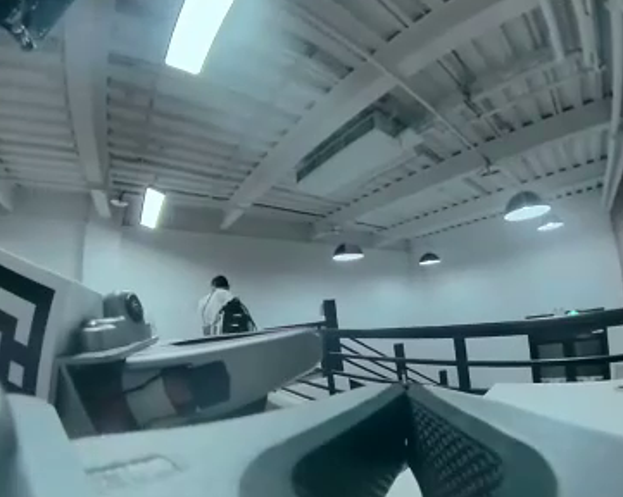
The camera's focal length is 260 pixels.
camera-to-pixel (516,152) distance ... 7.5 feet
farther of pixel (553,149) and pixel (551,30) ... pixel (553,149)
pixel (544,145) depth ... 6.7 feet
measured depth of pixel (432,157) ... 10.2 feet
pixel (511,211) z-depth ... 6.7 feet
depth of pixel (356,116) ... 8.0 feet
